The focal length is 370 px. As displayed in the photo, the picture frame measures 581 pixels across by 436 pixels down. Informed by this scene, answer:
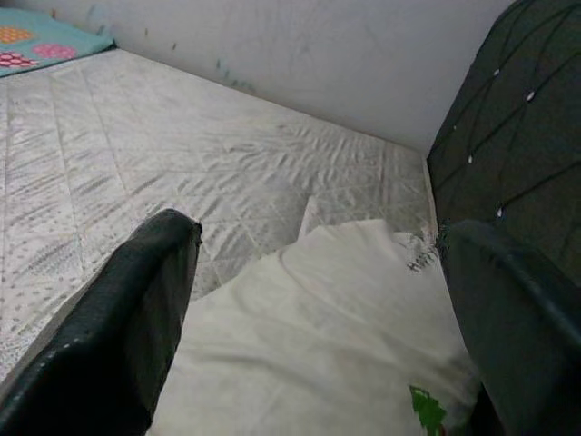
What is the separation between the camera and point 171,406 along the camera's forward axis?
272mm

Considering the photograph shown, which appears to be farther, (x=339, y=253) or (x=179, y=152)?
(x=179, y=152)

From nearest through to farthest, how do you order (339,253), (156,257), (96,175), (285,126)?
1. (156,257)
2. (339,253)
3. (96,175)
4. (285,126)

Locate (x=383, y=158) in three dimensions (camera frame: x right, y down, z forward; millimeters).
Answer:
(283, -170, 1134)

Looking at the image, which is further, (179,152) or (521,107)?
(179,152)

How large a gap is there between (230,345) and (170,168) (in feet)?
1.890

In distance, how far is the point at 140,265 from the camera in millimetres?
69

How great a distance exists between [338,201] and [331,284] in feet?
1.588

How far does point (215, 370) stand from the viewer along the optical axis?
0.297 metres

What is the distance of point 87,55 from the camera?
4.072 ft

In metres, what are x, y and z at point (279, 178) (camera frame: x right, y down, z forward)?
(-0.027, -0.085, 0.893)

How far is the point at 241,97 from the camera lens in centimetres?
128.2

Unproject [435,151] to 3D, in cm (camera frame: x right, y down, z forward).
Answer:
(45.2, -19.7, 116.2)

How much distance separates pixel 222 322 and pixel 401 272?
0.747 ft

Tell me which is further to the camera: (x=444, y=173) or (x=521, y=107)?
(x=444, y=173)

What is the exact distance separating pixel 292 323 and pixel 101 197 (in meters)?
0.495

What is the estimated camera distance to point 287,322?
345 millimetres

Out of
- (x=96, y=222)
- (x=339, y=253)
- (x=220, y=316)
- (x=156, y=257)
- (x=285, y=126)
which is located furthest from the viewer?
(x=285, y=126)

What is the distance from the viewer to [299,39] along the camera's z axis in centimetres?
122.8

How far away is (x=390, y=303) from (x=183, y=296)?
342 mm

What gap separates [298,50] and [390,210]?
26.61 inches

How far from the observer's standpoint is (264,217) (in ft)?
2.468

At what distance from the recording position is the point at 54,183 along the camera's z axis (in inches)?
26.53
